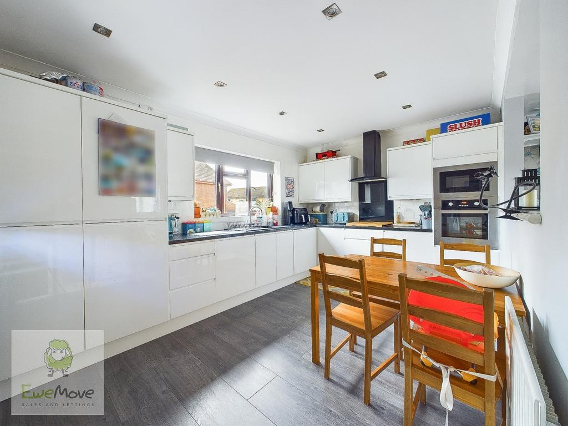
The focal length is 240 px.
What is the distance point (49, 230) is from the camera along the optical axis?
5.65 feet

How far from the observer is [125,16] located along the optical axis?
5.20 ft

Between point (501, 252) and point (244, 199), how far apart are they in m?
3.54

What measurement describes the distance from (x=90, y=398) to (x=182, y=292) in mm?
1018

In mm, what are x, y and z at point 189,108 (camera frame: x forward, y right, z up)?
(3053, -1192, 1319)

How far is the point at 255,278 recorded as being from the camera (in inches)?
131

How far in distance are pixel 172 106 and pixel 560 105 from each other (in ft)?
10.8

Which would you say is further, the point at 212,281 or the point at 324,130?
the point at 324,130

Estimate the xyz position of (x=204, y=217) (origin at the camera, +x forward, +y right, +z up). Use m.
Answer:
(3.48, -1.15, -0.07)

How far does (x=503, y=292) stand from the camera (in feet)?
4.54

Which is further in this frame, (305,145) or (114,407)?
(305,145)

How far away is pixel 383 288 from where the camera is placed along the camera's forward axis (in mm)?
1560

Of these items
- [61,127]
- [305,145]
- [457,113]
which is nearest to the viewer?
[61,127]

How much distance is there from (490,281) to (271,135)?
3.58m

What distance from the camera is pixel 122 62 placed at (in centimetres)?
206

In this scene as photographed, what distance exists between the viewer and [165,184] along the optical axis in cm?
239

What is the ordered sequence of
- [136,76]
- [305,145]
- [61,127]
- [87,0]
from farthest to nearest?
[305,145], [136,76], [61,127], [87,0]

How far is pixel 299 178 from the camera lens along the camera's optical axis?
4992mm

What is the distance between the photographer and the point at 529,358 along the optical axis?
0.76 m

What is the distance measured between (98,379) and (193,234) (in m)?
1.60

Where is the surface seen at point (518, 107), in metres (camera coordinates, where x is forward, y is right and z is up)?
(2.39, 2.33, 1.05)

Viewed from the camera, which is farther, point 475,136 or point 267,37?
point 475,136

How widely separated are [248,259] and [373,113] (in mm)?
2624
